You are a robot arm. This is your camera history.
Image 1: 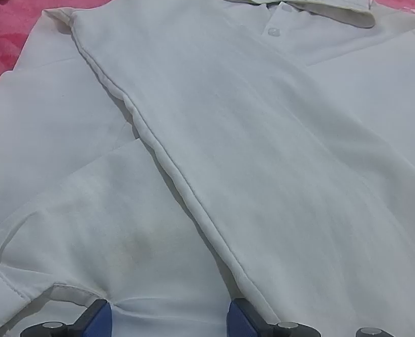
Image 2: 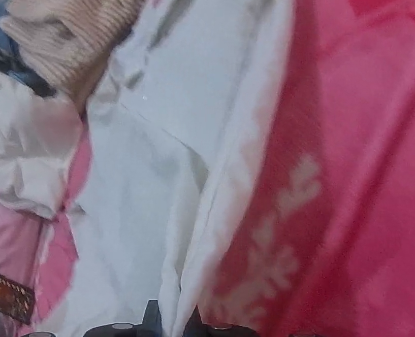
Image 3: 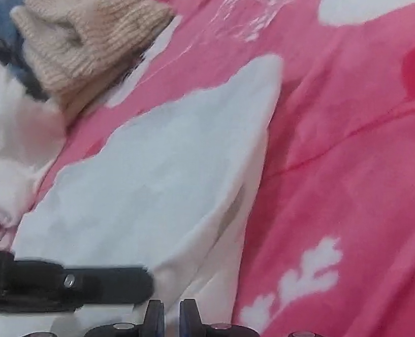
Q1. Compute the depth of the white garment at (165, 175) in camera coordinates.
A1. roughly 10.9 in

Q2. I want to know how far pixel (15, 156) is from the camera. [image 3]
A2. roughly 23.3 in

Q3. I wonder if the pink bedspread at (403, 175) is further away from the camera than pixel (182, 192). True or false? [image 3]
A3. false

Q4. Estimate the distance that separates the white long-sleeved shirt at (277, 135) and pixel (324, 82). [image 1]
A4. roughly 2.9 in

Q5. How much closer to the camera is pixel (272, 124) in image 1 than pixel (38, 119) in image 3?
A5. 13.7 in

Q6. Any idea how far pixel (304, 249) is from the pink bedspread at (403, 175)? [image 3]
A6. roughly 2.4 in

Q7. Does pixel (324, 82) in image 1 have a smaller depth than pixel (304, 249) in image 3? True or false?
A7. false

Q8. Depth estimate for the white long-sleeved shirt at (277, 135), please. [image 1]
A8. roughly 8.7 in

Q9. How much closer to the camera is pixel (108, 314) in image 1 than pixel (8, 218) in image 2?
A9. 20.7 in

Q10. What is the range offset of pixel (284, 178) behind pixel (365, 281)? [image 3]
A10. roughly 2.7 in

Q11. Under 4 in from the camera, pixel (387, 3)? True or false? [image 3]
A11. false

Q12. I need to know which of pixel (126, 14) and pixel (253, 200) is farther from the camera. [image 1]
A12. pixel (126, 14)

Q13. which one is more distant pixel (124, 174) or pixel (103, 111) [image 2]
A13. pixel (103, 111)

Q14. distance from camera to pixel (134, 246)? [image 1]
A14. roughly 6.4 in

